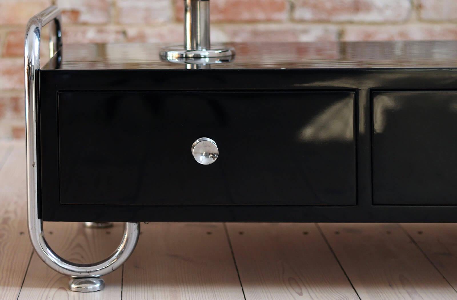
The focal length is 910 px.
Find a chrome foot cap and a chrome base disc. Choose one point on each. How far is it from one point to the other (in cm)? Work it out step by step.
Chrome foot cap: pixel (86, 284), depth ≈ 119.8 cm
Chrome base disc: pixel (196, 54), depth ≈ 121.9 cm
Offset in the image plane ≈ 33.8 cm
Depth offset = 121.9 − 119.8 = 2.1 cm
Total distance = √(offset in the image plane² + depth offset²) = √(33.8² + 2.1²) = 33.9 cm
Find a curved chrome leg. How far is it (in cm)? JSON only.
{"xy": [33, 161], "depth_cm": 111.6}
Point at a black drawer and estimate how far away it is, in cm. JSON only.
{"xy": [241, 133], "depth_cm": 110.7}
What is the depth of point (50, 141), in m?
1.113
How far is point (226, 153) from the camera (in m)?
1.112
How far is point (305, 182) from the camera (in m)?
1.116
